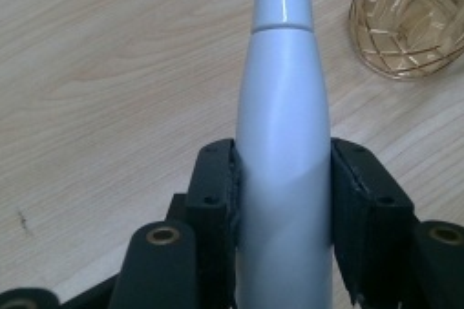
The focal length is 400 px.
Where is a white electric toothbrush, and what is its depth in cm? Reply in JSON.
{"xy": [282, 132], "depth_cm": 9.0}
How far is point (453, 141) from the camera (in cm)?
22.5
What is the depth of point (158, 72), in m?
0.245
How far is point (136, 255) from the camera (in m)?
0.066
